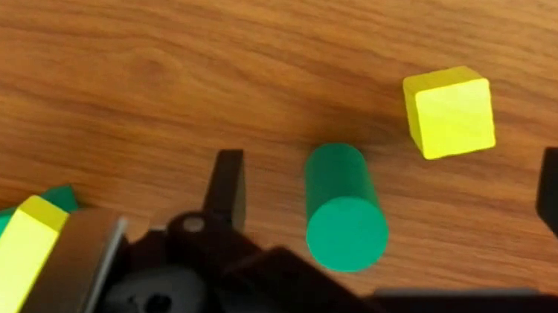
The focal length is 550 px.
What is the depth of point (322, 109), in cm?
24.6
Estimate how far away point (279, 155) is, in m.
0.25
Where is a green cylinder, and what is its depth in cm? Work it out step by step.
Pixel: (347, 228)
Endpoints: (305, 208), (378, 206)
Apparent size = √((378 − 305)² + (208 − 206)²) = 73 px
Physical size ≈ 2.6 cm
Distance = focal length × physical size / apparent size = 550 × 2.6 / 73 = 19.6 cm
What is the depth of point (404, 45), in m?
0.24
